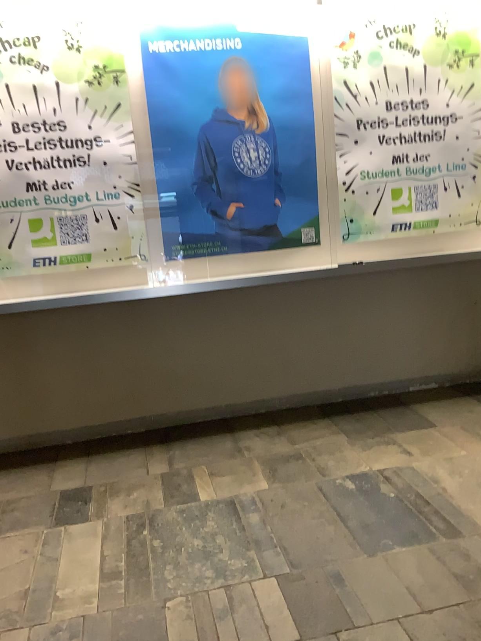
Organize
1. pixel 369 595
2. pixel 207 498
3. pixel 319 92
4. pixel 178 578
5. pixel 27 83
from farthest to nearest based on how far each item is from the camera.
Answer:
pixel 319 92 → pixel 27 83 → pixel 207 498 → pixel 178 578 → pixel 369 595

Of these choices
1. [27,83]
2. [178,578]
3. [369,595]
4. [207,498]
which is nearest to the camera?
[369,595]

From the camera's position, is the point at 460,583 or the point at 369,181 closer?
the point at 460,583

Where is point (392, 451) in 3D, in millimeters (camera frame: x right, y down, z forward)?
(681, 586, 2800)

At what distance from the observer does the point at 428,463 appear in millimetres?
2647

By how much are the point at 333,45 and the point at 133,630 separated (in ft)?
9.09

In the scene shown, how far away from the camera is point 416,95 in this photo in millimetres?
3294

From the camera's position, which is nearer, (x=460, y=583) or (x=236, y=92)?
(x=460, y=583)

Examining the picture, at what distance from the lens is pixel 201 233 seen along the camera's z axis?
10.5 feet

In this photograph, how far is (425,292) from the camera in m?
3.55

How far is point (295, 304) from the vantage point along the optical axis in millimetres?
3431

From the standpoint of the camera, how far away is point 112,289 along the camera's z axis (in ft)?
10.2

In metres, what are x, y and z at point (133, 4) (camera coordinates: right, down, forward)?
(-0.50, -1.48, 2.93)

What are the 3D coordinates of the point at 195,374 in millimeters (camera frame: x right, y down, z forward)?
(-241, 293, 3391)

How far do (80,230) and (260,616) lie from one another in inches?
78.8

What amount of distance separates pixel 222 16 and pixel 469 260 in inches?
73.6

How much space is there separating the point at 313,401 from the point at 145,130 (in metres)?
1.69

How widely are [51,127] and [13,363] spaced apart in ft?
3.85

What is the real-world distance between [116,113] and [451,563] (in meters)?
2.42

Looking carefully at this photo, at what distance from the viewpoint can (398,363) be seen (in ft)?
11.8

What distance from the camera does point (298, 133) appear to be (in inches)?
126

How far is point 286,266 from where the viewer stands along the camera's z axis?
330cm
